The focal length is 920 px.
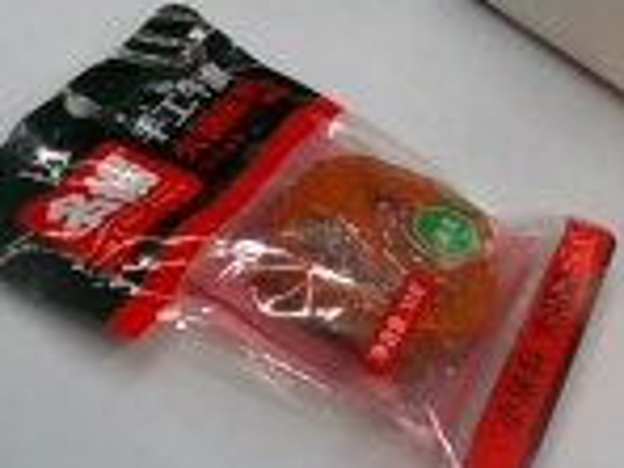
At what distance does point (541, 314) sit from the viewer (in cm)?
23.5

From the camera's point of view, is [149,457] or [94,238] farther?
[94,238]

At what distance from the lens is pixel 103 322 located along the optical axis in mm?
208

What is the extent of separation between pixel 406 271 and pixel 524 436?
4.6 centimetres

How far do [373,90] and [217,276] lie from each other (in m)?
0.11

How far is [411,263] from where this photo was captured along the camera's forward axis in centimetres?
22.7

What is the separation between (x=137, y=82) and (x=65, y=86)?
0.070 feet

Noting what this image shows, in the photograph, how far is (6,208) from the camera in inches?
8.82

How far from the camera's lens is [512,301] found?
0.23 metres

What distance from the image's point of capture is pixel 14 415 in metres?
0.20

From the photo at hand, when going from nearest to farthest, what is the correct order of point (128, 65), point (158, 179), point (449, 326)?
1. point (449, 326)
2. point (158, 179)
3. point (128, 65)

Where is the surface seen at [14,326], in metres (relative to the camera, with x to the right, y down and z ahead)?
(-0.070, 0.022, 0.211)

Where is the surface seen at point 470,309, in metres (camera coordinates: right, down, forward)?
(0.038, 0.018, 0.226)

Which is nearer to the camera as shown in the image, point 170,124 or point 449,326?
point 449,326

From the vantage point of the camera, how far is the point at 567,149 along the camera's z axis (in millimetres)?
308

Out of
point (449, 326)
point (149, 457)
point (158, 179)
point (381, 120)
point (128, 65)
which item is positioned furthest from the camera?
point (381, 120)

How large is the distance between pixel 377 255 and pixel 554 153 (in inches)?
4.20

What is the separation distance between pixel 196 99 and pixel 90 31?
0.176 feet

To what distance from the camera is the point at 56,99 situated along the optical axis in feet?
0.83

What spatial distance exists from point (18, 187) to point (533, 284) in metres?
0.13

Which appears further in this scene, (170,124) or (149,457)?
(170,124)

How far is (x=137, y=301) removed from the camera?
21.3 centimetres

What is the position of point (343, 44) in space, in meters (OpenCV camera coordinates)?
(0.011, -0.067, 0.321)
